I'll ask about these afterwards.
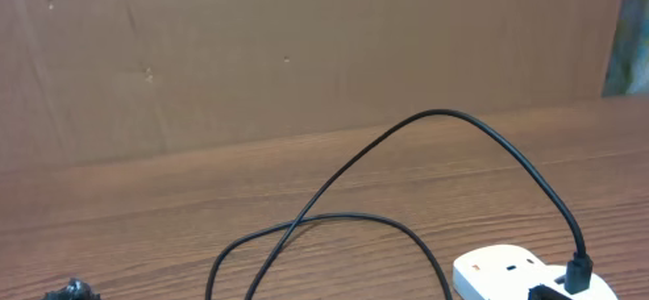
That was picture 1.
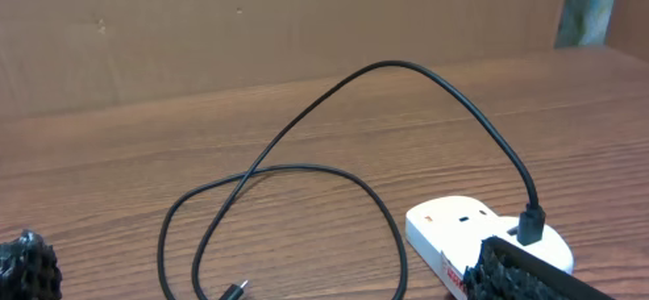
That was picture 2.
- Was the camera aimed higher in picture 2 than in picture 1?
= no
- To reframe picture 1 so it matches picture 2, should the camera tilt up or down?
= down
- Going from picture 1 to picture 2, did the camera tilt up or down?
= down
